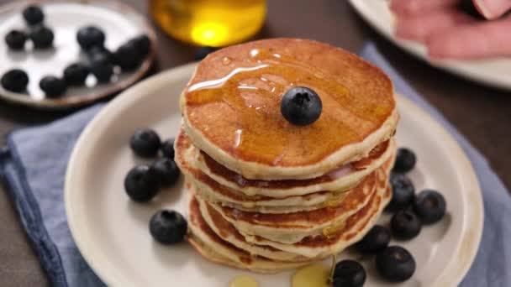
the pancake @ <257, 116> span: 8.8 cm.
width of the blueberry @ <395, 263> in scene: 1.8 cm.
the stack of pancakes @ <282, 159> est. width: 9.4 cm.
